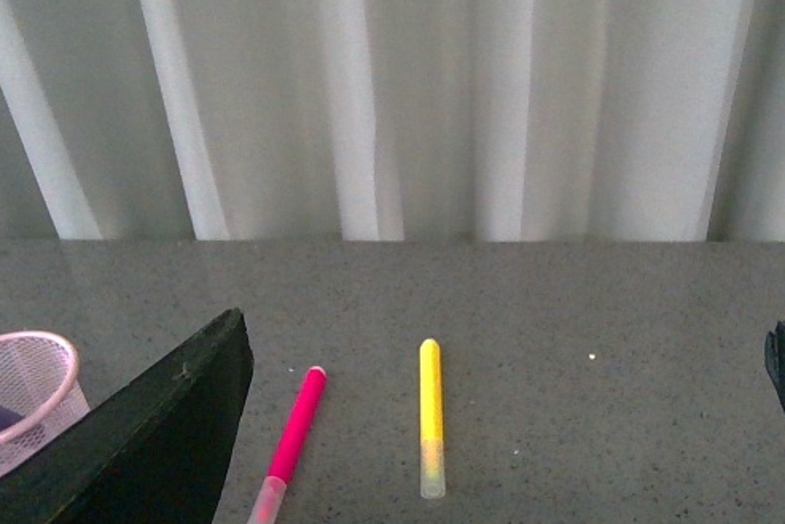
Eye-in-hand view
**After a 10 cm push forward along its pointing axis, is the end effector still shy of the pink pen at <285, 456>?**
yes

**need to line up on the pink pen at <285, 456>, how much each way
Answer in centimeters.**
Roughly 11.3 cm left and 28.3 cm down.

